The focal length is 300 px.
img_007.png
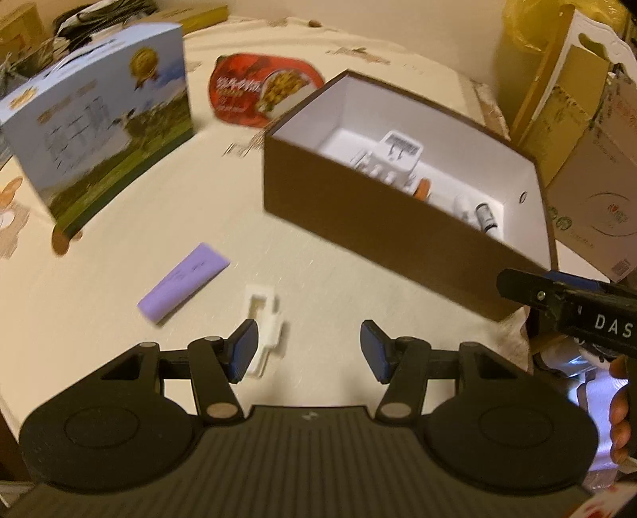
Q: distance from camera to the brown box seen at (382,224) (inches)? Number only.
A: 11.4
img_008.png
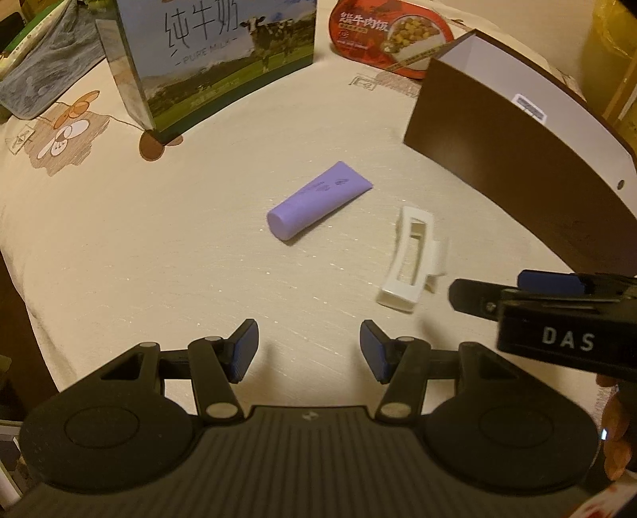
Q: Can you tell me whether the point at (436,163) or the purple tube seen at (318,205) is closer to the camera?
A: purple tube seen at (318,205)
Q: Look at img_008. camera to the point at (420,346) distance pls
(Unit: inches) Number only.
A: 3.7
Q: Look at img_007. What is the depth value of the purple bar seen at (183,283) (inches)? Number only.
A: 11.3
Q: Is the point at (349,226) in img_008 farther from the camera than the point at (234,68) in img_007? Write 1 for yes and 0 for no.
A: 0
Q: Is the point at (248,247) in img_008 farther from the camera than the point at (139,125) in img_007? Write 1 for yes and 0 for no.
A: 0
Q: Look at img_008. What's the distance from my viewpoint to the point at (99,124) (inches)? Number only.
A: 13.0
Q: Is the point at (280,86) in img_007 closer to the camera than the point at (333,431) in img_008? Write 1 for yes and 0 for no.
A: 0
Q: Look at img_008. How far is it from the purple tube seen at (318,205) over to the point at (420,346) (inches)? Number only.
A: 7.0
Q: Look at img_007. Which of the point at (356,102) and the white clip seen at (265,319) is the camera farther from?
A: point at (356,102)
